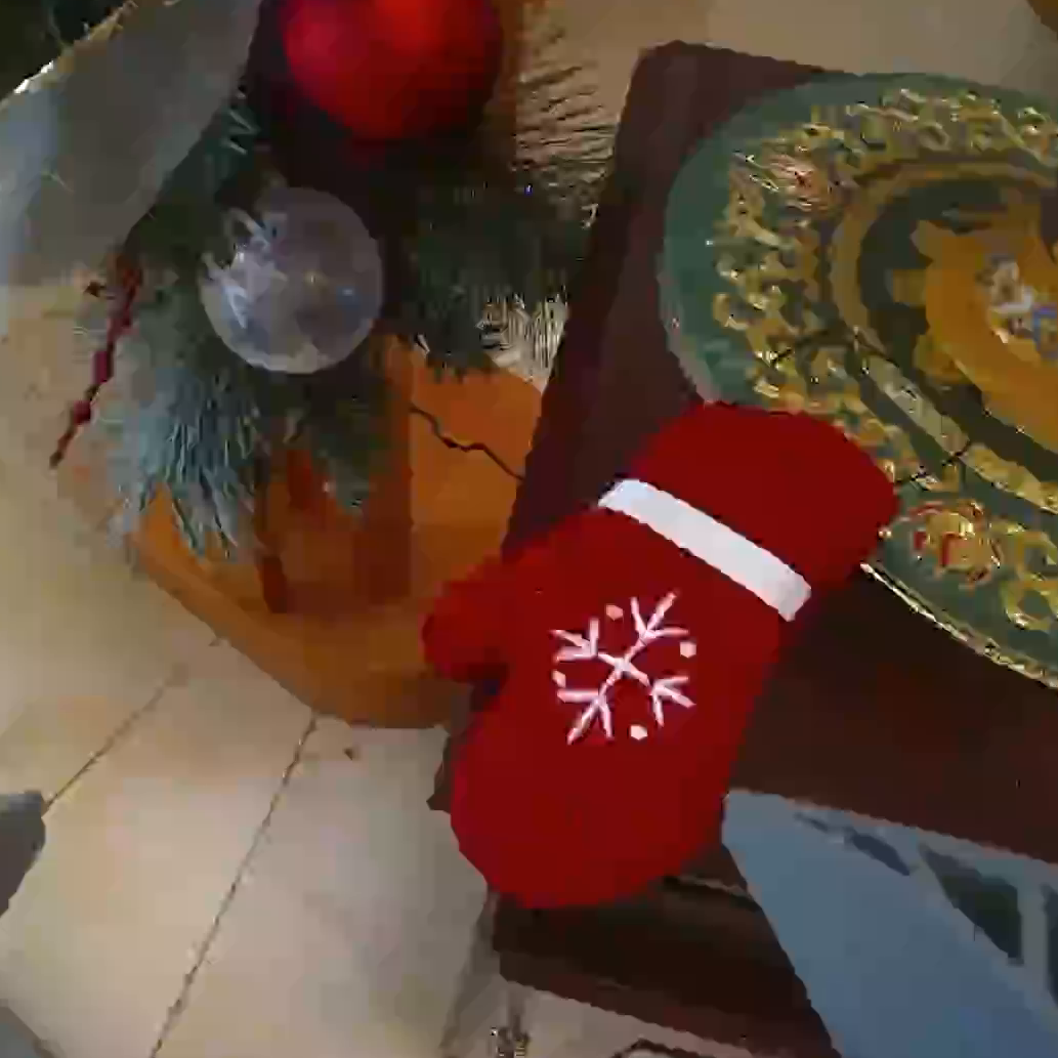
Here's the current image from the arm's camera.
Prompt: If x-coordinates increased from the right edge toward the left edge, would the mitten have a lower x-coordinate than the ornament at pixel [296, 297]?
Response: Yes.

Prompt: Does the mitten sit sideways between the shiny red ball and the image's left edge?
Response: No.

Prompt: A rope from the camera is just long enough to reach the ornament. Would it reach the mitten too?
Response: Yes.

